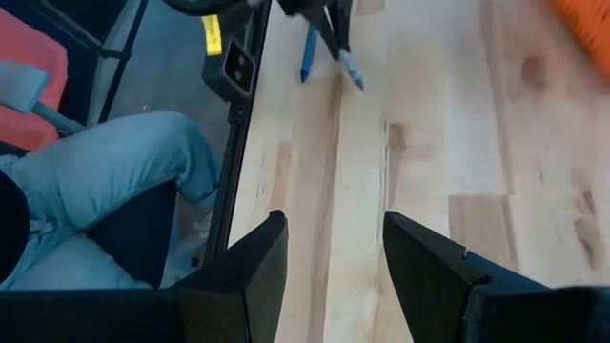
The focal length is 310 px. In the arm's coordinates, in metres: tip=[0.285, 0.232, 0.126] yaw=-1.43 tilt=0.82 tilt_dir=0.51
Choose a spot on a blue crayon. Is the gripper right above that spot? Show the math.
Blue crayon: pixel (303, 75)
Going straight down, the gripper lands at: (391, 263)
Error right in the picture: about -0.068 m
Error up in the picture: about 0.182 m
Picture right, in the arm's axes = (cos(yaw), sin(yaw)) = (cos(-1.43), sin(-1.43)) = (0.140, -0.990)
Picture up, in the arm's axes = (-sin(yaw), cos(yaw)) = (0.990, 0.140)
Move = error right * picture right + error up * picture up = -0.068 * (0.140, -0.990) + 0.182 * (0.990, 0.140) = (0.171, 0.093) m
Goal = tip + move = (0.285, 0.232) + (0.171, 0.093) = (0.456, 0.325) m
Distance to move = sqrt(0.171^2 + 0.093^2) = 0.195 m
Lined up (within 0.02 m)? 0.195 >= 0.02, so no
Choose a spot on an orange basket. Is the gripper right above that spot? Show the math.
Orange basket: pixel (585, 18)
Going straight down, the gripper lands at: (391, 263)
Error right in the picture: about 0.155 m
Error up in the picture: about 0.163 m
Picture right, in the arm's axes = (cos(yaw), sin(yaw)) = (cos(-1.43), sin(-1.43)) = (0.140, -0.990)
Picture up, in the arm's axes = (-sin(yaw), cos(yaw)) = (0.990, 0.140)
Move = error right * picture right + error up * picture up = 0.155 * (0.140, -0.990) + 0.163 * (0.990, 0.140) = (0.183, -0.131) m
Goal = tip + move = (0.285, 0.232) + (0.183, -0.131) = (0.468, 0.101) m
Distance to move = sqrt(0.183^2 + (-0.131)^2) = 0.225 m
Lined up (within 0.02 m)? 0.225 >= 0.02, so no
